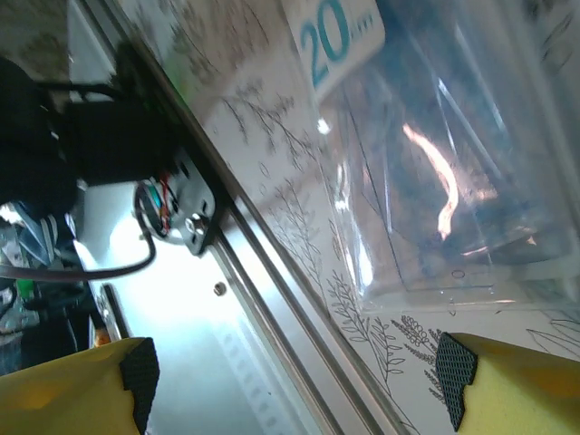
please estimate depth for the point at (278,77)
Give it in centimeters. 17.4 cm
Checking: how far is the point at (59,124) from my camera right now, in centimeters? 22.9 cm
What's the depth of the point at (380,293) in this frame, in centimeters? 15.1 cm
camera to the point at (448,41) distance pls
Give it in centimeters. 11.0 cm
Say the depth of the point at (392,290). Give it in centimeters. 14.6 cm
